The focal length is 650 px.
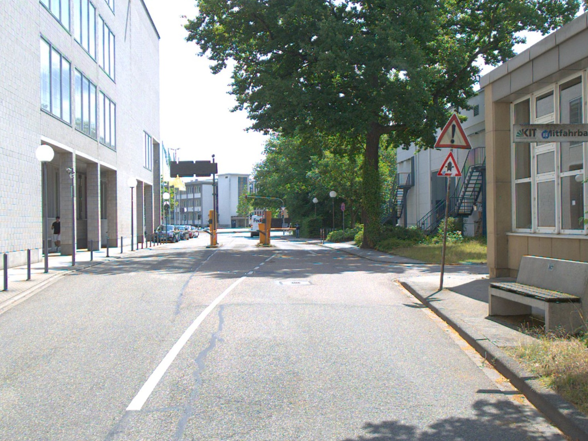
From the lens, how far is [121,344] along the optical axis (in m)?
8.15

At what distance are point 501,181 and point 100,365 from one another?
40.1ft

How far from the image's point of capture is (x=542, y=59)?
1372 centimetres

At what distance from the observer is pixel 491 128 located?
16583mm

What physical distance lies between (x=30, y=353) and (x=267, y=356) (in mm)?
2899

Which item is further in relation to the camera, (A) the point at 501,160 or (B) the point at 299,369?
(A) the point at 501,160

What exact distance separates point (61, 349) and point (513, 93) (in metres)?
11.7

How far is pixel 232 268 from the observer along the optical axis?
21.7 meters

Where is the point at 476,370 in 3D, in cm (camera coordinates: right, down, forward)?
(191, 150, 681)

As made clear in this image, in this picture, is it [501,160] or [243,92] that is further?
[243,92]

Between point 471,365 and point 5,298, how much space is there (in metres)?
10.4

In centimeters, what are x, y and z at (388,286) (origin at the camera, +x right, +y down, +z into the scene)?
(232, 153, 1593)

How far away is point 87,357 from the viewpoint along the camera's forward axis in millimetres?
7413

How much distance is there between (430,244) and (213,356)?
25.4m

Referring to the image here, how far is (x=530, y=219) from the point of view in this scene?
52.4ft

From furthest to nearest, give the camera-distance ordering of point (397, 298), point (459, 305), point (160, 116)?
point (160, 116)
point (397, 298)
point (459, 305)

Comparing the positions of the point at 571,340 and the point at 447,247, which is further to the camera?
the point at 447,247

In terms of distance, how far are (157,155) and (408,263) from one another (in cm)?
4356

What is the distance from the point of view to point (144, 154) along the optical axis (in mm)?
53367

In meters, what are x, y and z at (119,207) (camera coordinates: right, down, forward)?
(-11.49, -0.79, 42.36)

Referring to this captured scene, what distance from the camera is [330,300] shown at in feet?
42.2

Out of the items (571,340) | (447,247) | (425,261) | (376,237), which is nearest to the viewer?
(571,340)

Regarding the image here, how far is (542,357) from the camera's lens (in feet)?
21.1
